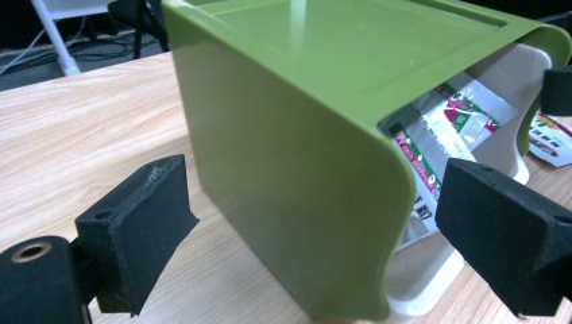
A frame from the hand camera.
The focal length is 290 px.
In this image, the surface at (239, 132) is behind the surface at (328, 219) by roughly twenty-six millimetres.
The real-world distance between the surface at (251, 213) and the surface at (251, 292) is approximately forty-eight millimetres.
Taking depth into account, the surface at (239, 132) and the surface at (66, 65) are one thousand seven hundred eighty-two millimetres apart.
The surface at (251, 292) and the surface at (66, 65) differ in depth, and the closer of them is the surface at (251, 292).
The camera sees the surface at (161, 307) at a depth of one hundred fifty-nine millimetres.
